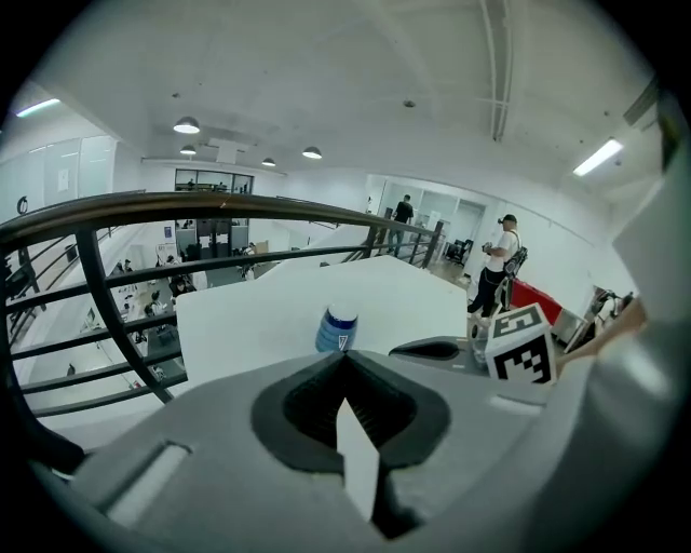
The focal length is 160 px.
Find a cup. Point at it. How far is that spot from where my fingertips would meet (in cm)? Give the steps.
Where the fingertips would meet: pixel (356, 349), depth ≈ 11.0 cm
Cup: pixel (337, 328), depth ≈ 28.0 cm
Forward = object depth − fingertip depth = 28.0 − 11.0 = 17.0 cm
Right of the fingertips ≈ -2.2 cm
Down from the fingertips ≈ 4.3 cm
Total distance = √(forward² + right² + down²) = √(17.0² + (-2.2)² + 4.3²) = 17.7 cm
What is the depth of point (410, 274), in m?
0.94
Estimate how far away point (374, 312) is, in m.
0.49
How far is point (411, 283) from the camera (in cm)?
80.8
